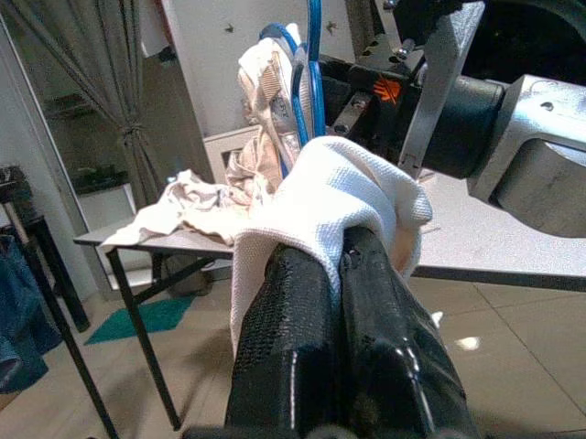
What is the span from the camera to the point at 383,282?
6.6 centimetres

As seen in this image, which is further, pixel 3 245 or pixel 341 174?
pixel 3 245

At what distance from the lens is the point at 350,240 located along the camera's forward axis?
0.263ft

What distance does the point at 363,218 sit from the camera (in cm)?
8.5

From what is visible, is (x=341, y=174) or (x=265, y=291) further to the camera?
(x=341, y=174)

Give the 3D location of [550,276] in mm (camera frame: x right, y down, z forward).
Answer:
(247, 54, 355)

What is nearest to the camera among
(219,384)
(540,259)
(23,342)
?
(540,259)

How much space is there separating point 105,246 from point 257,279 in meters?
0.89

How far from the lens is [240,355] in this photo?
0.204 feet

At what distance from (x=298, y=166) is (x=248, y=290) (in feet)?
0.12

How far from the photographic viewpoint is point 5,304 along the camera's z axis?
2.660 feet

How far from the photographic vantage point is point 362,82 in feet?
0.49

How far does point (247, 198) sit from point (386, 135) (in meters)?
0.72

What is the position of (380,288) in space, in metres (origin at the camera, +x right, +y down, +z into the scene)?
(0.015, 0.012, 0.064)

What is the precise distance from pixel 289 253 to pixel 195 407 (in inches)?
46.47

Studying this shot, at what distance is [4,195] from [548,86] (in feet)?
3.54

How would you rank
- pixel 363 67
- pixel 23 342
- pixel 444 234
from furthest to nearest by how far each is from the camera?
pixel 23 342 > pixel 444 234 > pixel 363 67

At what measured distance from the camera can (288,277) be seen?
0.07 m

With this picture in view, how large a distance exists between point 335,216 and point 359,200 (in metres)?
0.02

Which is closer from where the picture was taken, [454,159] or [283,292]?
[283,292]

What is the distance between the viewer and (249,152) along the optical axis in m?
0.89

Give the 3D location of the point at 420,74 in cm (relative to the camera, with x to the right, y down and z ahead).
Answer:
(5.0, -5.9, 14.7)

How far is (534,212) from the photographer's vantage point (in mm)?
153
